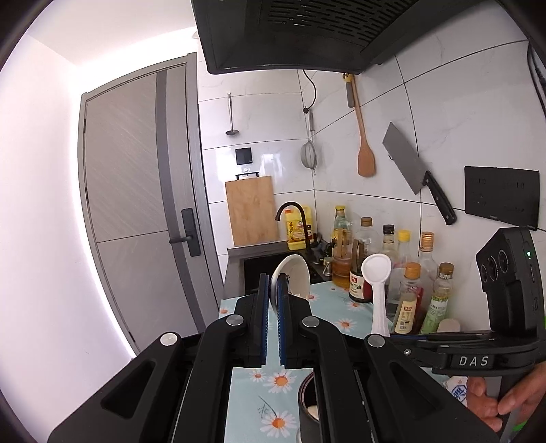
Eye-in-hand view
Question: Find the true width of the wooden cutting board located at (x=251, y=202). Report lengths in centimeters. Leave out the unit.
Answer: 25.7

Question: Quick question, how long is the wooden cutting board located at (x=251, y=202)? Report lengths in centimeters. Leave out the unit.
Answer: 36.1

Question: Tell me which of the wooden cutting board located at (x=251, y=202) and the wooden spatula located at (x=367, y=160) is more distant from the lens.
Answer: wooden cutting board

